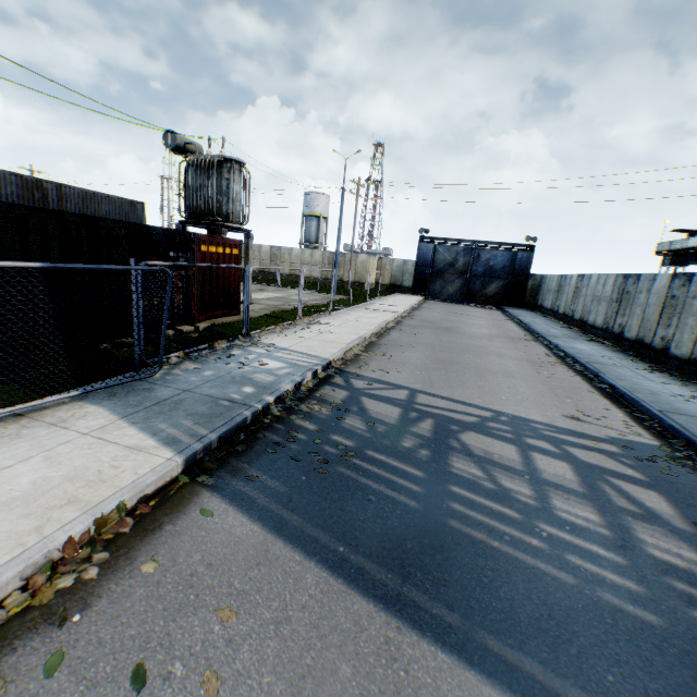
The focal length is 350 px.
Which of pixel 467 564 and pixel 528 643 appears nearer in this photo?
pixel 528 643

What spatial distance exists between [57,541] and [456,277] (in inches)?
1457

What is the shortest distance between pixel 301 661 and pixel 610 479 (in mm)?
5097

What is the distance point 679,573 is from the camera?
3586 mm

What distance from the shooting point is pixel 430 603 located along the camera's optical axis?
297cm

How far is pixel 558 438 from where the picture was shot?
21.2 ft

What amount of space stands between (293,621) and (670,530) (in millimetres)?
4584

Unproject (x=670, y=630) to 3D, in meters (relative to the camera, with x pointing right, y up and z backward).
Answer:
(2.74, -2.40, -2.96)

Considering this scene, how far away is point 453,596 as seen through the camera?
121 inches

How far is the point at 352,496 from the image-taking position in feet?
13.9

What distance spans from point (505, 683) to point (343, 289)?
99.0 ft

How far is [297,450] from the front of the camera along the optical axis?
5.14 metres

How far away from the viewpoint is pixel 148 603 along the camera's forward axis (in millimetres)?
2729

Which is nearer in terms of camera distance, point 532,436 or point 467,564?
point 467,564

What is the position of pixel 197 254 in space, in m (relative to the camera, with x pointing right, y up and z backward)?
(-4.99, 3.12, -11.53)

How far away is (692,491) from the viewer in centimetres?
514

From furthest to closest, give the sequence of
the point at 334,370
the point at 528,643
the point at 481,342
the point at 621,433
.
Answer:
the point at 481,342 → the point at 334,370 → the point at 621,433 → the point at 528,643

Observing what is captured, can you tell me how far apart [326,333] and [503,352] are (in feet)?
22.9

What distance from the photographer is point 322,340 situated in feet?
37.8

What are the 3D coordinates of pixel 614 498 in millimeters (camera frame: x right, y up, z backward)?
(3647, -2051, -4773)

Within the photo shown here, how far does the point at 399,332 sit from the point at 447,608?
42.5 ft

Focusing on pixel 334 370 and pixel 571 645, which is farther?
pixel 334 370

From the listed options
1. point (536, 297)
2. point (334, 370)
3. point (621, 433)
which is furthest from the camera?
point (536, 297)
